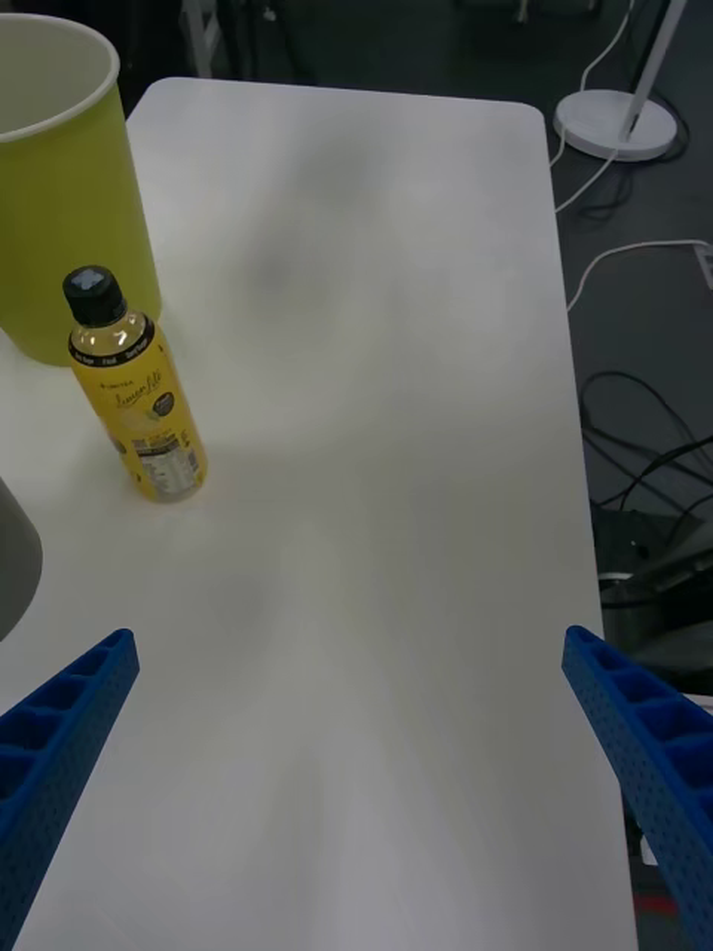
> With columns numbered from the right edge, is the column shift that would bring the yellow-green tapered paper bin located at <67, 176> to the centre negative or positive?
negative
> Which image half, left or right, should the arm drop a lid in so it is on the other side from the bottle located at <125, 367>?
right
